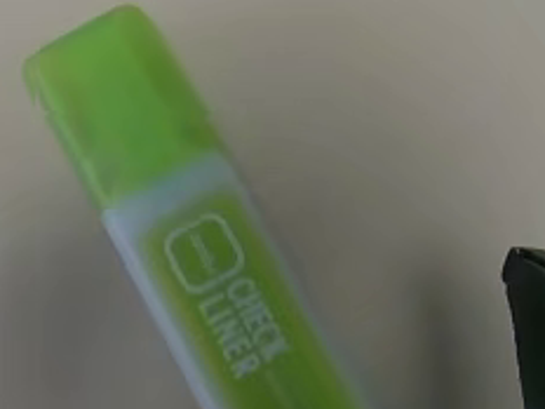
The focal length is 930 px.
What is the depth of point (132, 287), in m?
0.17
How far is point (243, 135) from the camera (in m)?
0.17
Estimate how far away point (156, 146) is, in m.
0.16
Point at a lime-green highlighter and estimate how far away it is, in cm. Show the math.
Pixel: (229, 306)
Opposite edges: (170, 345), (293, 277)
Apparent span = √((293 − 170)² + (345 − 277)²) = 141 px
Physical span ≈ 2.3 cm
Distance = focal length × physical span / apparent span = 930 × 2.3 / 141 = 15.2 cm
